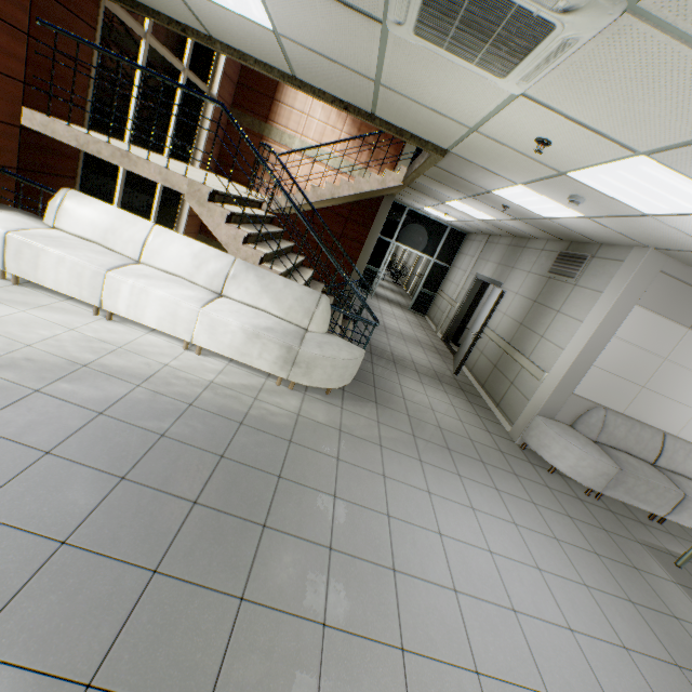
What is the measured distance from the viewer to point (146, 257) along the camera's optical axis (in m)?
4.31

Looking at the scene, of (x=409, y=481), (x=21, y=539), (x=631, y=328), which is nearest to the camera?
(x=21, y=539)

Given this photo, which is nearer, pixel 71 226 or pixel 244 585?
pixel 244 585

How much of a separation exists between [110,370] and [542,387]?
228 inches

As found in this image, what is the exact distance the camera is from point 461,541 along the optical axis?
3066 mm

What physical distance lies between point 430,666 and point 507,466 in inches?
126

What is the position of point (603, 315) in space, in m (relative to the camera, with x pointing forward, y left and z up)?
(4.85, -3.62, 0.43)

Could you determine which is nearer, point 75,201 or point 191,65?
point 75,201

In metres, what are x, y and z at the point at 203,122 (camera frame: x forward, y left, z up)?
(8.54, 3.51, 5.51)

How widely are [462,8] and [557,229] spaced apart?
16.5 ft

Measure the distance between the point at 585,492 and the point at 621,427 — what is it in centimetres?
117

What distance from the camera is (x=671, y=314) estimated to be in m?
4.84

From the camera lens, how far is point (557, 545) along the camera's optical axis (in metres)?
3.57

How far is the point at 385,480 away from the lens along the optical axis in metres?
3.41

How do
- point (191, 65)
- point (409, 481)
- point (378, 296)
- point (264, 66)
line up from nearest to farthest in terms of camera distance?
point (409, 481) < point (264, 66) < point (191, 65) < point (378, 296)

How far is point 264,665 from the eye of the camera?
1723 mm

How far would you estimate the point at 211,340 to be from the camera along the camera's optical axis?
13.1ft

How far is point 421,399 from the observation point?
565 cm

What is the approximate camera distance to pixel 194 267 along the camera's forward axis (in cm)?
436

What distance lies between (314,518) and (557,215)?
513 cm

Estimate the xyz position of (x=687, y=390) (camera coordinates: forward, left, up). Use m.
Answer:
(5.21, -5.14, -0.68)

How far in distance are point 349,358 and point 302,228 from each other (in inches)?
280

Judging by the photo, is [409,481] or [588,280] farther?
[588,280]
